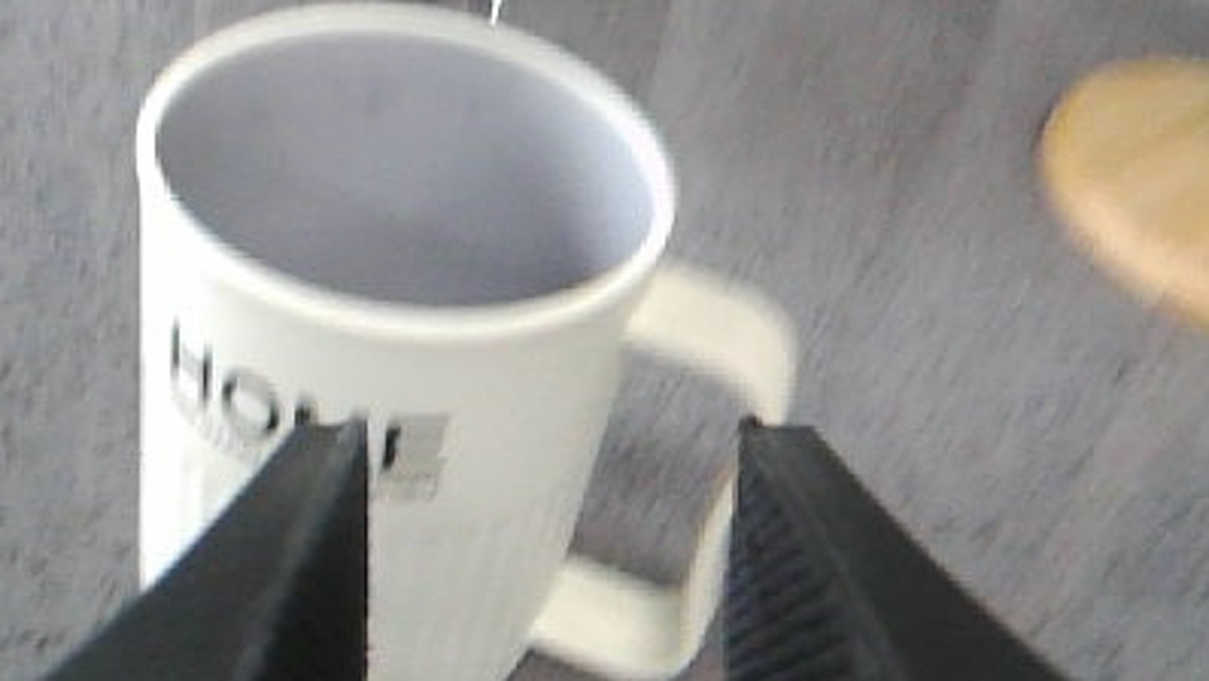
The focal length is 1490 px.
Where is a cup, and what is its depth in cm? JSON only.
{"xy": [408, 208], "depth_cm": 28.0}
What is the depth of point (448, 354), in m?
0.204
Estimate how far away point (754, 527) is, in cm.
9.9
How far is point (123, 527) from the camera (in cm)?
28.1
